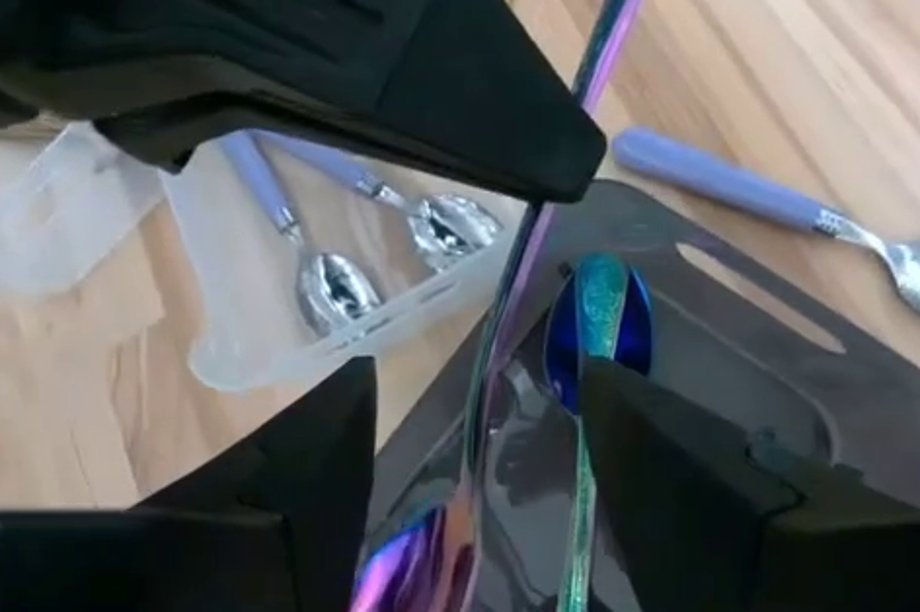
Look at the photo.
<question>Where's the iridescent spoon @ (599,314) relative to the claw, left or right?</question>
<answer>Right</answer>
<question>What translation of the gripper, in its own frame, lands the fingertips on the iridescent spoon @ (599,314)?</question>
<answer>Right: 5.9 centimetres, down: 5.2 centimetres, forward: 13.9 centimetres</answer>
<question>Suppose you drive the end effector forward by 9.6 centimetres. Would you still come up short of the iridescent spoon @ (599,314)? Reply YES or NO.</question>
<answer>YES</answer>
